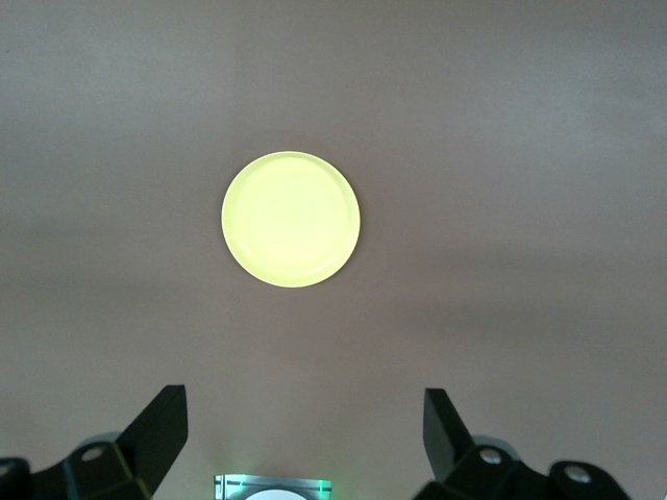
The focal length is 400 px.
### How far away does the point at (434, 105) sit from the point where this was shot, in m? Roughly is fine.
Somewhere near 0.52 meters.

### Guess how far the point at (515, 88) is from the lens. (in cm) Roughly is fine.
It's about 52 centimeters away.

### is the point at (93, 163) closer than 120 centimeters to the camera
Yes

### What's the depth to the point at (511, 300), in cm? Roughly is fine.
Somewhere near 58 centimeters.

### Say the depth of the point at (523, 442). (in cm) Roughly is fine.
64 centimeters, roughly.

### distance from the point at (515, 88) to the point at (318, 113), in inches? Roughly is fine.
Approximately 10 inches.

